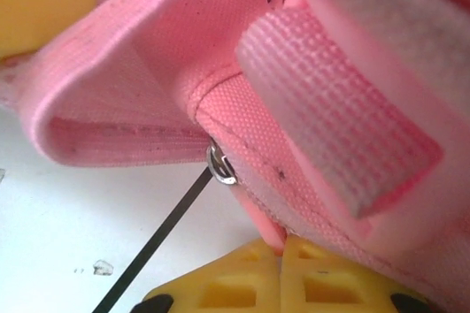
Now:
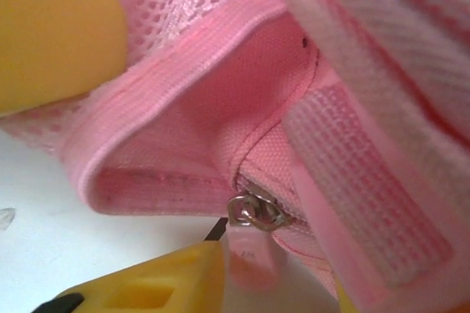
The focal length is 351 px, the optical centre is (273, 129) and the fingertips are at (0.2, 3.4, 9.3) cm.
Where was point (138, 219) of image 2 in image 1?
[112, 172]
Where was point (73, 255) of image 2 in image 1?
[60, 210]
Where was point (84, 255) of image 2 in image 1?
[70, 210]
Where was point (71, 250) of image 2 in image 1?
[58, 206]
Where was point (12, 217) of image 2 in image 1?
[2, 177]
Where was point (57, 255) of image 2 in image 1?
[46, 210]
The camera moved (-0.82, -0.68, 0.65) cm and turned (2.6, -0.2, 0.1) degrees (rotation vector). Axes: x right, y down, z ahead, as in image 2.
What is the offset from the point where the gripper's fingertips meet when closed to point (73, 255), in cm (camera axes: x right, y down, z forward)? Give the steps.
Same point in image 1: (60, 210)
Lens distortion: small
With the camera's turn undone = (60, 210) rotated by (-2.6, 0.2, -0.1) degrees = (59, 227)
Shift in y = 227 - 255 = -28 px
Pixels from centre = 227 - 129 = 98 px
Depth = (focal length * move down - pixels from centre * move ahead) / shift = (351 * (-0.68) - 98 * 0.65) / (-28) = (-238.68 - 63.7) / (-28) = -302.38 / (-28) = 10.8 cm
Right of the camera = (x - centre x) * depth / focal length = (73 - 273) * 10.8 / 351 = -6.2 cm
Down from the camera = (y - centre y) * depth / focal length = (255 - 129) * 10.8 / 351 = 3.9 cm
From the fingertips = (right, down, depth) - fingertips = (-6.2, 3.9, 10.8) - (0.2, 3.4, 9.3) = (-6.4, 0.5, 1.5) cm
Between the fingers? no
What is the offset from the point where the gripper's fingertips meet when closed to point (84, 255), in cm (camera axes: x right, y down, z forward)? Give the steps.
Same point in image 1: (70, 210)
Lens distortion: small
With the camera's turn undone = (70, 210) rotated by (-2.6, 0.2, -0.1) degrees = (69, 227)
Shift in y = 227 - 255 = -28 px
Pixels from centre = 227 - 129 = 98 px
Depth = (focal length * move down - pixels from centre * move ahead) / shift = (351 * (-0.68) - 98 * 0.65) / (-28) = (-238.68 - 63.7) / (-28) = -302.38 / (-28) = 10.8 cm
Right of the camera = (x - centre x) * depth / focal length = (84 - 273) * 10.8 / 351 = -5.8 cm
Down from the camera = (y - centre y) * depth / focal length = (255 - 129) * 10.8 / 351 = 3.9 cm
From the fingertips = (right, down, depth) - fingertips = (-5.8, 3.9, 10.8) - (0.2, 3.4, 9.3) = (-6.0, 0.5, 1.5) cm
Between the fingers? no
